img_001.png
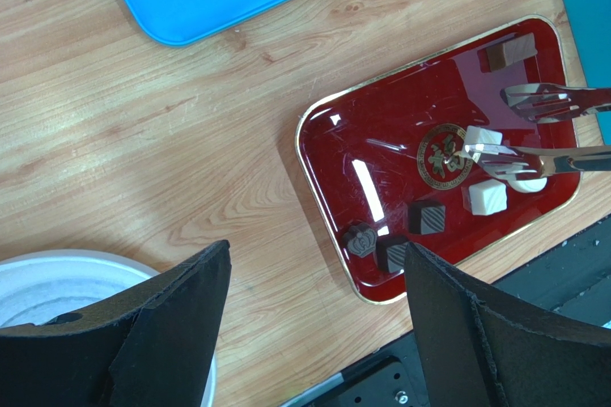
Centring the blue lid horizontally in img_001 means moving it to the right.
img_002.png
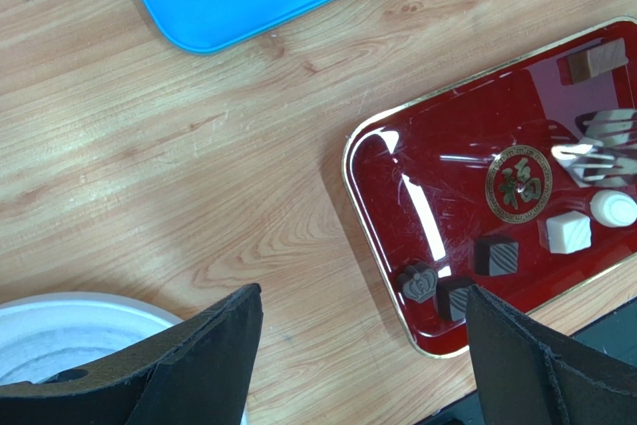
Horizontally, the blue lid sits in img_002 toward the left.
